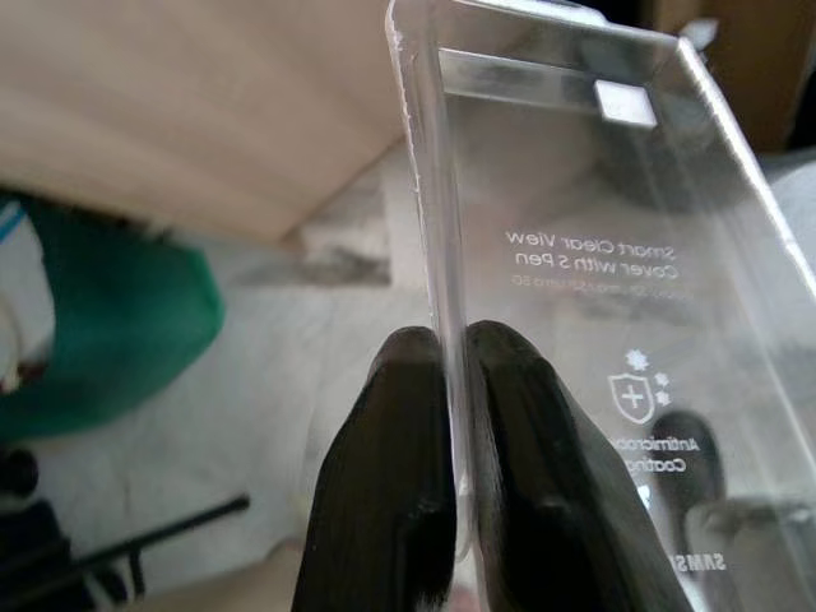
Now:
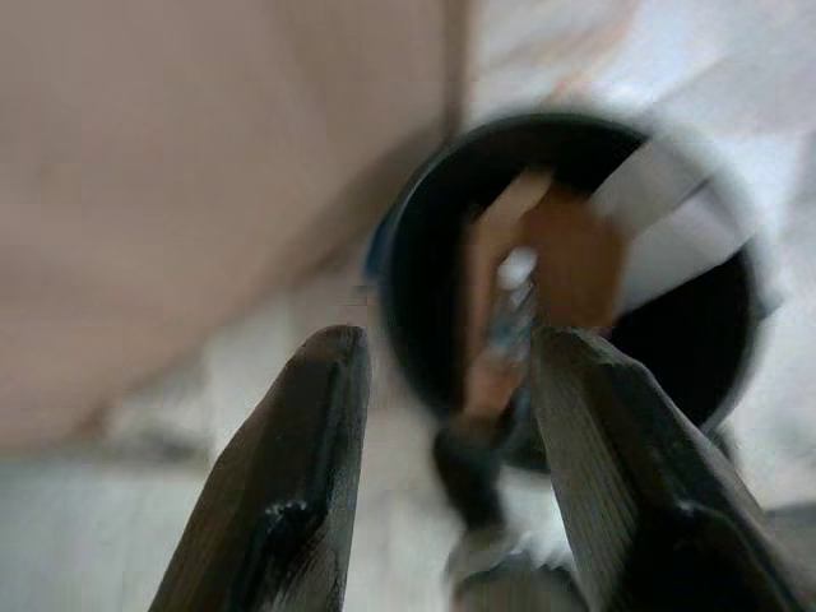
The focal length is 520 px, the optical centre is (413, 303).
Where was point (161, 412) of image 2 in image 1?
[347, 236]
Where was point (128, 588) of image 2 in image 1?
[324, 383]
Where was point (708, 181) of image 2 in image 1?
out of view
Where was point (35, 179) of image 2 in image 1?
out of view
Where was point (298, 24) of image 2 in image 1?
out of view
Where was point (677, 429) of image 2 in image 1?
on the gripper
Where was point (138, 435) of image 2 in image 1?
[330, 256]
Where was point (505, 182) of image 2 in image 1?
out of view
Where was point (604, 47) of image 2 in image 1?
out of view
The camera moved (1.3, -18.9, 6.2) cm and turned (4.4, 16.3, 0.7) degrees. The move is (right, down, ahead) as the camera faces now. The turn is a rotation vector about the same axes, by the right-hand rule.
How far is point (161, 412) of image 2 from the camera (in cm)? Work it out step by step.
Same point in image 1: (347, 236)
Lens distortion: small
Without the rotation = (347, 236) rotated by (-4.4, -16.3, -0.7) degrees = (187, 275)
Disparity in y = 275 - 412 = -137 px
Pixels from centre = 275 - 303 = -28 px
Depth = (focal length * move down - pixels from centre * move ahead) / disparity = (520 * (-18.9) - (-28) * 6.2) / (-137) = (-9828 - (-173.6)) / (-137) = -9654.4 / (-137) = 70.5 cm
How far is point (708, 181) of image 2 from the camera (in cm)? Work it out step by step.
Same point in image 1: out of view, so can't triangulate
Estimated depth ~ 36.7 cm
